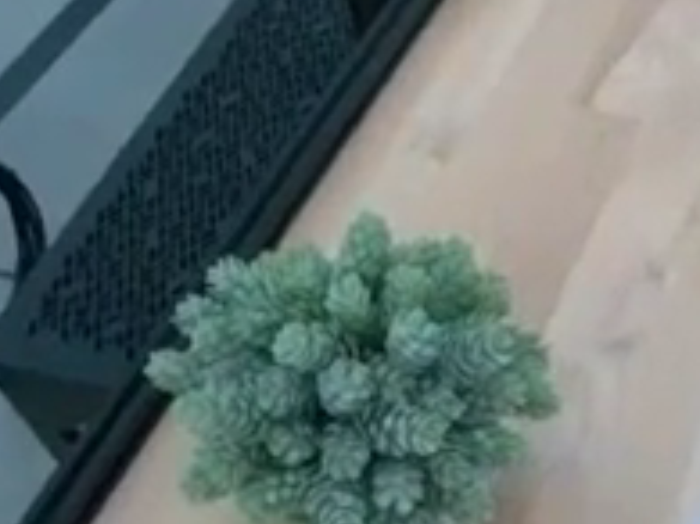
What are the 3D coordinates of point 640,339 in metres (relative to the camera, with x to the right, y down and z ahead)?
(0.148, 0.039, 0.580)

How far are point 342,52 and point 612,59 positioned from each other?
1.708ft

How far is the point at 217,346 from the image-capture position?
465mm

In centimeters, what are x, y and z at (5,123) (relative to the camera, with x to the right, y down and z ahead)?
(-55.9, -22.3, 214.8)

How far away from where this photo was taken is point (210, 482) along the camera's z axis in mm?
461

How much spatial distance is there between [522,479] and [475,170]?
0.207 m

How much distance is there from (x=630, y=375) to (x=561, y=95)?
21.1cm

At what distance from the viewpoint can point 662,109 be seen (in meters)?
0.687

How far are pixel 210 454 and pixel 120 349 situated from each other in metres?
0.553

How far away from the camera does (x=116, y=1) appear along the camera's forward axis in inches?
91.67

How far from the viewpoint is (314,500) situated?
43.8cm

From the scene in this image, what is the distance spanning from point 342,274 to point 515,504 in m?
0.148

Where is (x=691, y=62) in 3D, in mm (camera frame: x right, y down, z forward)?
(211, -124, 709)

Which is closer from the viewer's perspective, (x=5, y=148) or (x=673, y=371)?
(x=673, y=371)

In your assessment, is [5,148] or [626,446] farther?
[5,148]

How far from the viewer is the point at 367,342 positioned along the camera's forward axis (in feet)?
1.491

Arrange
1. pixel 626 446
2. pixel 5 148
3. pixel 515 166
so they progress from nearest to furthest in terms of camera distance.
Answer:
1. pixel 626 446
2. pixel 515 166
3. pixel 5 148

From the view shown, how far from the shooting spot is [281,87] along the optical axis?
1179 mm

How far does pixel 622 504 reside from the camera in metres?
0.519

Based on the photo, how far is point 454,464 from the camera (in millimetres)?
441

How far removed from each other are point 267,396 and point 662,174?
0.312m

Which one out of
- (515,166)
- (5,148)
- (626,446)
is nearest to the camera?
(626,446)
